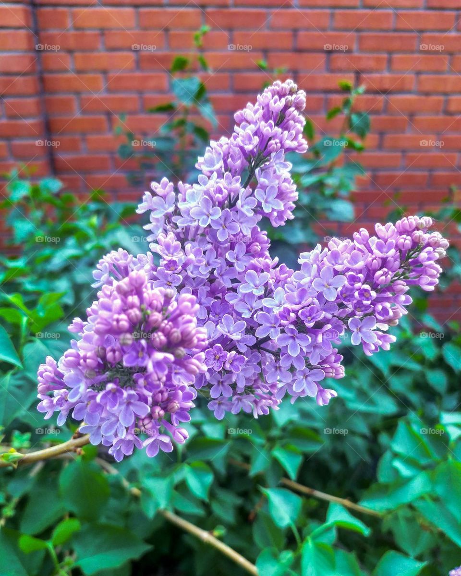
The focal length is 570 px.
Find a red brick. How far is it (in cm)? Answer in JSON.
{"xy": [424, 20], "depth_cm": 233.3}
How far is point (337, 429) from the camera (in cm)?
167.1
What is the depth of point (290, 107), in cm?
100.3
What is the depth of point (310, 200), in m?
1.917
